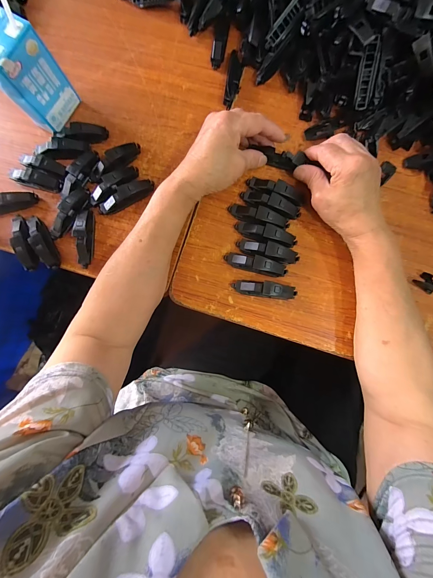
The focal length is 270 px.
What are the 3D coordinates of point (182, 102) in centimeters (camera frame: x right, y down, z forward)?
(-4.9, -27.0, 38.8)

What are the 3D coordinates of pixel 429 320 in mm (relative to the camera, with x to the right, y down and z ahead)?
(276, 41, 346)

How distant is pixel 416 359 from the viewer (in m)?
0.28

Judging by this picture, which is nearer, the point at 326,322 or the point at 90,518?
the point at 90,518

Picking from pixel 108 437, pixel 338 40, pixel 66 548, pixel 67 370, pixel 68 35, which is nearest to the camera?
pixel 66 548

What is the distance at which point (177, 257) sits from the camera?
0.36 m

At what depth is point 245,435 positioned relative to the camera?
0.28 m

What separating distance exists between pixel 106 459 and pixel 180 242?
0.819 feet

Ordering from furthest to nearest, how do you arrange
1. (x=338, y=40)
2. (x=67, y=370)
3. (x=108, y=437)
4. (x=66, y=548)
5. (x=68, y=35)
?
(x=68, y=35)
(x=338, y=40)
(x=67, y=370)
(x=108, y=437)
(x=66, y=548)

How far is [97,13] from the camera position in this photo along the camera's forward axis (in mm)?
413

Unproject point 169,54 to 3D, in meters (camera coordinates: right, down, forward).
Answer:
(-0.070, -0.347, 0.396)

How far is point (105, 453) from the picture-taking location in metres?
0.22

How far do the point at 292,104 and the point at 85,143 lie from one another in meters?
0.30

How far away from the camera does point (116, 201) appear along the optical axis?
1.158 feet

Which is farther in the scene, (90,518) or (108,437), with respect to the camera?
(108,437)

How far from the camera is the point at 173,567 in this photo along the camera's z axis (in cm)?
15.0

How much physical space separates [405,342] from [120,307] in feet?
1.03

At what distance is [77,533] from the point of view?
6.03 inches

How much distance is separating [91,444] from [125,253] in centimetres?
18.9

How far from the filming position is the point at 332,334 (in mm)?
345

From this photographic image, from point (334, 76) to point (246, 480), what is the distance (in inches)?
18.59

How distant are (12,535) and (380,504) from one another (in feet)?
0.92
